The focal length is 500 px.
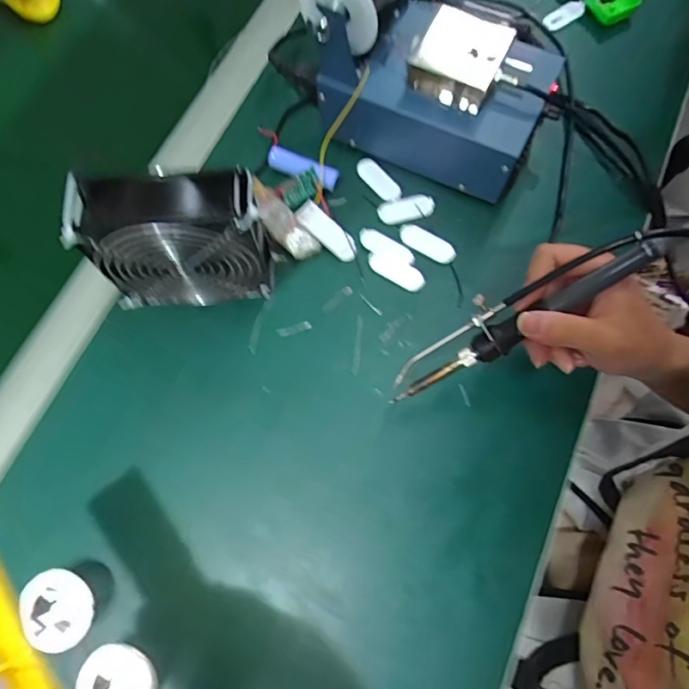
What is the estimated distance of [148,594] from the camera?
0.357 meters

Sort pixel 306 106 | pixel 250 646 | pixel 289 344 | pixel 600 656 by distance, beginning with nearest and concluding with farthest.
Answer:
pixel 600 656 < pixel 250 646 < pixel 289 344 < pixel 306 106

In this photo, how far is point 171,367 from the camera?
45.9 cm

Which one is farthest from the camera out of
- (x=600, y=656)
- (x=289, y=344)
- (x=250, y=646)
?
(x=289, y=344)

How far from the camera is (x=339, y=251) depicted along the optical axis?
1.422 ft

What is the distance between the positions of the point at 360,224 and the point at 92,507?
0.315 m

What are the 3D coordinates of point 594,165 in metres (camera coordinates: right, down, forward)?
(0.229, -0.165, 0.455)

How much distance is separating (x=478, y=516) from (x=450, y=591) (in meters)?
0.056

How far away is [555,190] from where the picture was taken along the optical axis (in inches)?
17.43

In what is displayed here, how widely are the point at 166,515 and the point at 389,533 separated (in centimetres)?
16.9

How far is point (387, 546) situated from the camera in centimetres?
36.2

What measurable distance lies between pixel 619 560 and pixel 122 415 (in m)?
0.417

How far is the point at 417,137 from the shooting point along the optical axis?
1.359 ft

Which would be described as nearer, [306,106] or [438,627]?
[438,627]

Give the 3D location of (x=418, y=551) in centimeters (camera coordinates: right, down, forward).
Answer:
(5.4, 15.1, 36.1)

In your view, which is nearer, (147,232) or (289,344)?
(147,232)

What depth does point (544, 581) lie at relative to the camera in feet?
1.320

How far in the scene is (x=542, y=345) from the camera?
12.26 inches

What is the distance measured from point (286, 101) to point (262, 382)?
293 millimetres

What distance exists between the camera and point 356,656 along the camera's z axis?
343mm

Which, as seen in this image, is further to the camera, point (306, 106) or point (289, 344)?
point (306, 106)

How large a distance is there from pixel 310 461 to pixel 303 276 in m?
0.159

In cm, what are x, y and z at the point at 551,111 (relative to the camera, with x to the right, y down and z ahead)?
(17.6, -19.8, 42.0)
